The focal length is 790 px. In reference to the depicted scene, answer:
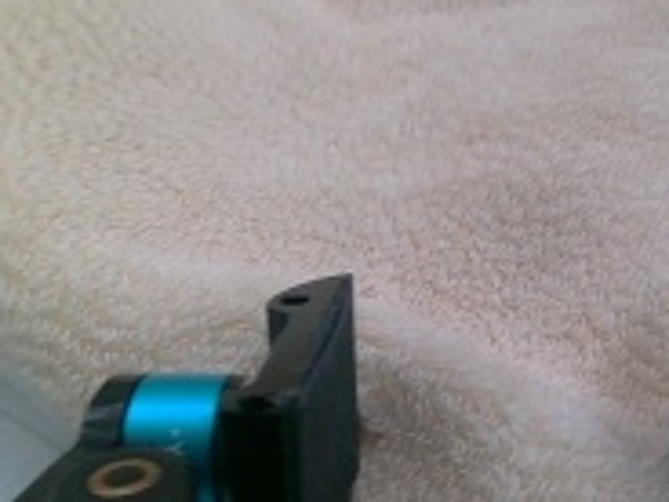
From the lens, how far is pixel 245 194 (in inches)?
6.74

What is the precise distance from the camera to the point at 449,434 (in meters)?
0.123

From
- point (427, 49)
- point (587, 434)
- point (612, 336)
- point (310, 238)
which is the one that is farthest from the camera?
point (427, 49)

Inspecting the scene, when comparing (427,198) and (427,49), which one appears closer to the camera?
(427,198)

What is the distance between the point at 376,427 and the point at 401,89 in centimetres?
8.9

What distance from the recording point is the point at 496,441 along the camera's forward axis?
0.395 feet

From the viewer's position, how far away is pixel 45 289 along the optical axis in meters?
0.136

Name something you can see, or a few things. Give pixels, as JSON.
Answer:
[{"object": "fleece", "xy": [492, 100]}]

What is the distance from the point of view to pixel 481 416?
0.404ft

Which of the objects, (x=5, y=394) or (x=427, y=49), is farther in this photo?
(x=427, y=49)

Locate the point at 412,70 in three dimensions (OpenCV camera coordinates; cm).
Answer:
(1.9, -4.2, 18.9)

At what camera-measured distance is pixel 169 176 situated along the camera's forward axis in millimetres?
171

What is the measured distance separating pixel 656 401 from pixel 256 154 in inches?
3.86

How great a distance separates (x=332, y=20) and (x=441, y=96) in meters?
0.037

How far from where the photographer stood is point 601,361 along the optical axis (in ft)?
0.467

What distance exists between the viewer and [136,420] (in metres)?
0.083

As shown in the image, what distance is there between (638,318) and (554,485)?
0.046 meters

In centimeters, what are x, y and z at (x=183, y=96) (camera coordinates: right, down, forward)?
(-3.2, -3.4, 18.2)
